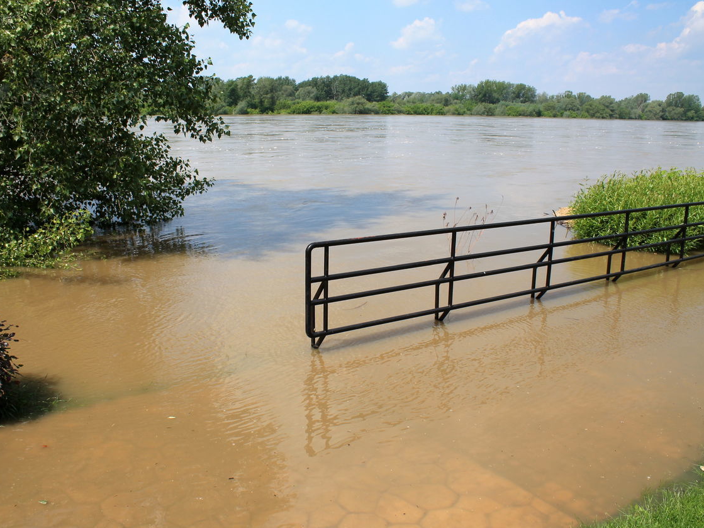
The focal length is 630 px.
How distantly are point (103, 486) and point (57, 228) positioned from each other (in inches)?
305

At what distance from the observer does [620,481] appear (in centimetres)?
444

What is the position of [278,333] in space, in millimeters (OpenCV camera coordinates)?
(-891, 837, 7580)

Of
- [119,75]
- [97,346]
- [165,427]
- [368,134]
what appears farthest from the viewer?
[368,134]

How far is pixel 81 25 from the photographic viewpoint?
9.90 metres

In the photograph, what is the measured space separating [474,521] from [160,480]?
2.15 metres

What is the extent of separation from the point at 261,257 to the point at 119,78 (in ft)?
13.1

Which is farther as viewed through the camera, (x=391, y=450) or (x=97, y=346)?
(x=97, y=346)

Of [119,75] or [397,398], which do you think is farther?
[119,75]

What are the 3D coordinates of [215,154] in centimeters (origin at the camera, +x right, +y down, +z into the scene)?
(-773, -619, 3537)

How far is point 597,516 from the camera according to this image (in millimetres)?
4059

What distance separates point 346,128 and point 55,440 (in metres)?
64.4

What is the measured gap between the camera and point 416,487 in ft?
14.2

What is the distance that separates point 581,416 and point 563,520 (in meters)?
1.53

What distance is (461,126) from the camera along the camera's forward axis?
74.9 meters

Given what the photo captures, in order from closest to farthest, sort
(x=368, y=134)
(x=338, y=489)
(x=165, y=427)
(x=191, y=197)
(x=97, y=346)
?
(x=338, y=489) → (x=165, y=427) → (x=97, y=346) → (x=191, y=197) → (x=368, y=134)

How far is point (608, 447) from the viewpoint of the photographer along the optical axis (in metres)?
4.88

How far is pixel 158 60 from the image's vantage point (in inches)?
439

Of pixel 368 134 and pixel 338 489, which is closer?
pixel 338 489

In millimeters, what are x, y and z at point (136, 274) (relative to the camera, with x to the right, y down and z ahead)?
(-3643, 170, 10525)

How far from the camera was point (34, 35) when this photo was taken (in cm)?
965

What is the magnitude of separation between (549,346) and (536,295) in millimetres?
1999

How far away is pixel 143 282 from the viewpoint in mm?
9984
